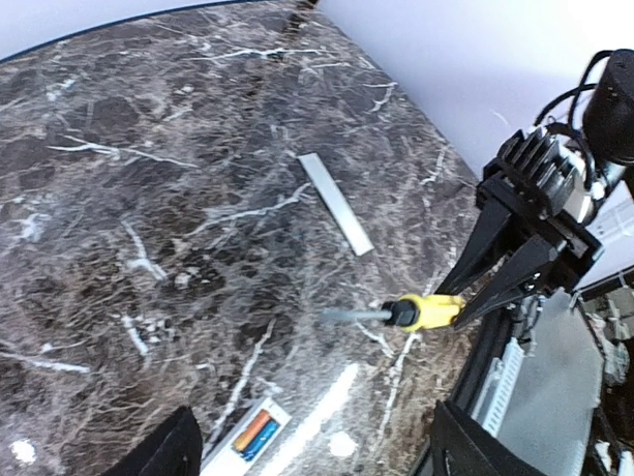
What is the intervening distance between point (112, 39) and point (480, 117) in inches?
28.65

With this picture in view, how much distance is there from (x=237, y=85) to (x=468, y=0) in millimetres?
521

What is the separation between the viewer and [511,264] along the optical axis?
19.6 cm

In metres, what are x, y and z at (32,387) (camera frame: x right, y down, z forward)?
(-0.232, 0.123, 0.207)

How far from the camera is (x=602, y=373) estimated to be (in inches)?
28.65

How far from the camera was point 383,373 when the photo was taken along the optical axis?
386mm

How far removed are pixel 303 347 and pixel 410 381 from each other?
5.92 inches

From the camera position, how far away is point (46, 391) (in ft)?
0.697

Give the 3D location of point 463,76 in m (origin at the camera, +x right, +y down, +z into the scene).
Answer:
(0.323, -0.353, 0.678)

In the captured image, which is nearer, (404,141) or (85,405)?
(85,405)

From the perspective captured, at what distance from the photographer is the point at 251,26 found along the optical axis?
0.542 m

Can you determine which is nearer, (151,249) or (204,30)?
(151,249)

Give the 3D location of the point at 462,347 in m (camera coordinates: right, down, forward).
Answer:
(0.212, 0.158, 0.470)

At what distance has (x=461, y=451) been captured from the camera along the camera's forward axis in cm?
6.5

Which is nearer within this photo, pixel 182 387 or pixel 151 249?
pixel 182 387

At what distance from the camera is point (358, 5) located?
2.362 feet

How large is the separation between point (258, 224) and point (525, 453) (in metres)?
0.566

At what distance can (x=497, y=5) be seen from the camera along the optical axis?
21.57 inches

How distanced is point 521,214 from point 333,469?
29.4cm

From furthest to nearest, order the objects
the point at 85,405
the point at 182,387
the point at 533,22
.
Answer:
the point at 533,22 > the point at 182,387 > the point at 85,405

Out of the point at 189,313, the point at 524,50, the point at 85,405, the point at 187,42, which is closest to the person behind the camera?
the point at 85,405

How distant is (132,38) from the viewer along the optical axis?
0.403 m

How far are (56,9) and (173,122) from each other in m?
0.254
